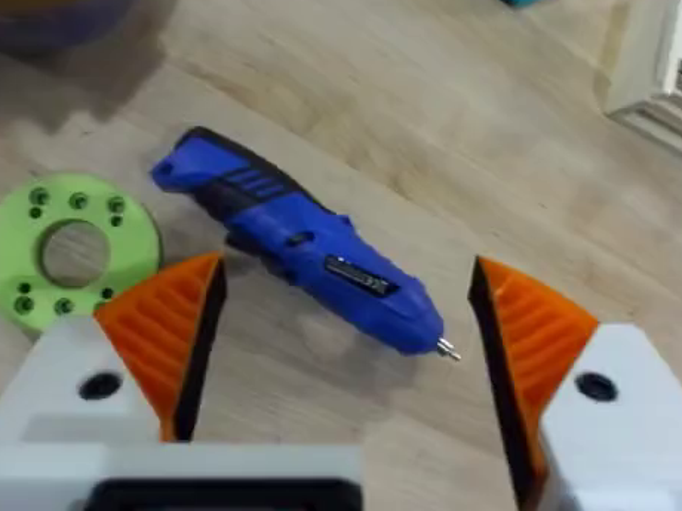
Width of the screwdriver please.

2 inches.

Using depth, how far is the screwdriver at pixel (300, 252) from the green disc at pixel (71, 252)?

5 inches.

